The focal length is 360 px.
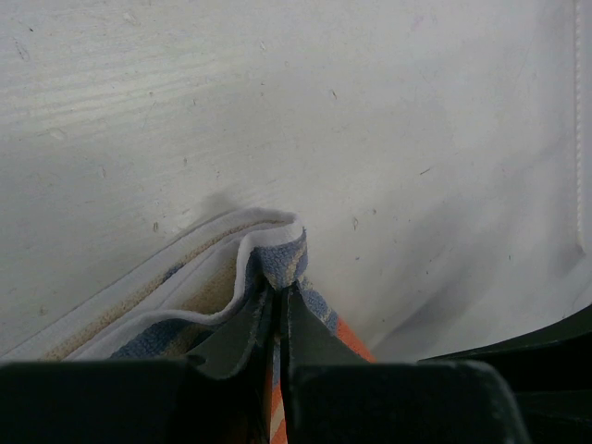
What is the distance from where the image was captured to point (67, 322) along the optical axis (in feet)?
0.40

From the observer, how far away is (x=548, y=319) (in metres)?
0.37

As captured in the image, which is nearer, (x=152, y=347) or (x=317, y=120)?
(x=152, y=347)

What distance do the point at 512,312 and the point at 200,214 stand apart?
0.988ft

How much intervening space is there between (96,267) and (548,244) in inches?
14.97

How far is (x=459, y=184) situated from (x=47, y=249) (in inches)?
9.05

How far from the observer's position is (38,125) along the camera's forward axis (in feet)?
0.36

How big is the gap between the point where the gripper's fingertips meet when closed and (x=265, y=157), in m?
0.06

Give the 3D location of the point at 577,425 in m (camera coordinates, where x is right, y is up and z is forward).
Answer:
(0.105, -0.076, 0.136)

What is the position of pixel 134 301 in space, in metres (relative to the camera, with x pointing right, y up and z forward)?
(-0.061, -0.027, 0.130)

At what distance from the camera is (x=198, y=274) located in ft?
0.46

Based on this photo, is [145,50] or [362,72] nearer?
[145,50]

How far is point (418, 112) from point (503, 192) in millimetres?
121

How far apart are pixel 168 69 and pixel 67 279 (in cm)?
8.1

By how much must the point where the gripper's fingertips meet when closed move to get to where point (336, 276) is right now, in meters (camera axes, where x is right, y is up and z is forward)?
(0.026, -0.002, 0.041)

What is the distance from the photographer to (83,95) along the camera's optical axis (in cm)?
11.5

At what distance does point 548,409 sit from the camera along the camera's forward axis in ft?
0.46

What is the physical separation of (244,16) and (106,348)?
13.5cm

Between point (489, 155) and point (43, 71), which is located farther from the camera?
point (489, 155)

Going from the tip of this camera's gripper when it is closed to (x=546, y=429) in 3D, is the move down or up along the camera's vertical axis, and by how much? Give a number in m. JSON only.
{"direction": "down", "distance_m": 0.057}

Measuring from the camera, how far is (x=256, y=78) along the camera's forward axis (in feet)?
0.49

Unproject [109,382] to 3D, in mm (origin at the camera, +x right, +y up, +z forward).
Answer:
(-17, -14, 32)

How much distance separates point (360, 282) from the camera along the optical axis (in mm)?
201

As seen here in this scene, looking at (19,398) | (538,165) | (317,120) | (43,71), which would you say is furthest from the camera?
(538,165)

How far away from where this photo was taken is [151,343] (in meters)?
0.13

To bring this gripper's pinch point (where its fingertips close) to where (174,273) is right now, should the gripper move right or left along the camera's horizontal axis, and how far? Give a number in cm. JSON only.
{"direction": "left", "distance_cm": 4.0}

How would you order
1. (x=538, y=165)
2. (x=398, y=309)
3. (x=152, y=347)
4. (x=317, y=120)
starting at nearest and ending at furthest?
(x=152, y=347) < (x=317, y=120) < (x=398, y=309) < (x=538, y=165)
